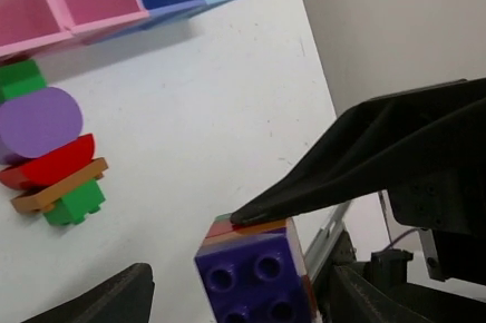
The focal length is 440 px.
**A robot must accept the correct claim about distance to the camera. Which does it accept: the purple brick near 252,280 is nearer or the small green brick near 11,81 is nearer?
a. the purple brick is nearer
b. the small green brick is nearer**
a. the purple brick is nearer

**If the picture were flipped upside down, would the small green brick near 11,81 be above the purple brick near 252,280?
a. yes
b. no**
b. no

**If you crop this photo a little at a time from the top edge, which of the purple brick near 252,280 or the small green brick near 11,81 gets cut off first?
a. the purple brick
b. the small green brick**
b. the small green brick

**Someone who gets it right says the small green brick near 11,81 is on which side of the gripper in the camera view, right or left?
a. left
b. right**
a. left

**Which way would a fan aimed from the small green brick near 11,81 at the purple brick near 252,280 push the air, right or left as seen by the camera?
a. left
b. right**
b. right

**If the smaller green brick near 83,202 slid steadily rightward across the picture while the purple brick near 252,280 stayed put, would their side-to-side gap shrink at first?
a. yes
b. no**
a. yes

